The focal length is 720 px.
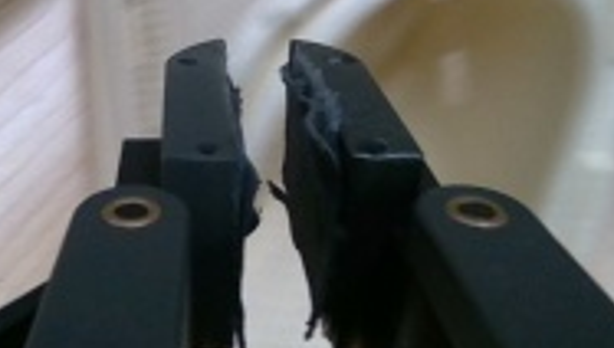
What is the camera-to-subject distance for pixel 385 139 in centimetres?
8.3

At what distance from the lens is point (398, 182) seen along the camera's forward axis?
8.1 cm

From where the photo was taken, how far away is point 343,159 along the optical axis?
0.272 feet

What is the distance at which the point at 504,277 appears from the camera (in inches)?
2.73

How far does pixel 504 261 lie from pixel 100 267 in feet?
0.123

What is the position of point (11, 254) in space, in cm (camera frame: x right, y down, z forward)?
(-7.5, 2.1, 17.6)

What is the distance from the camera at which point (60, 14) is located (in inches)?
7.72

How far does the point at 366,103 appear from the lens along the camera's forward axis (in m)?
0.089

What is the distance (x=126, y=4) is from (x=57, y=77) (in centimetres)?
3.5

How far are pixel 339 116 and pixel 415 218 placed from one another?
0.055 feet

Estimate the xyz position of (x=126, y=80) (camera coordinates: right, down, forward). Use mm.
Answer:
(-46, -24, 175)

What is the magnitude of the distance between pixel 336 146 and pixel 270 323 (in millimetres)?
122

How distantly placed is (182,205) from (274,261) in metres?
0.132

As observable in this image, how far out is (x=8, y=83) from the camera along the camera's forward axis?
18.5cm

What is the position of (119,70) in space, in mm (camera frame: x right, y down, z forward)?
(-48, -27, 179)

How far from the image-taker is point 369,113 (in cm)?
8.7

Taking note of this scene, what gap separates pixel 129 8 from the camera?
0.560 feet

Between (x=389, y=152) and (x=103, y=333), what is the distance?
0.122ft

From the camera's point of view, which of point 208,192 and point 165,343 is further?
point 208,192
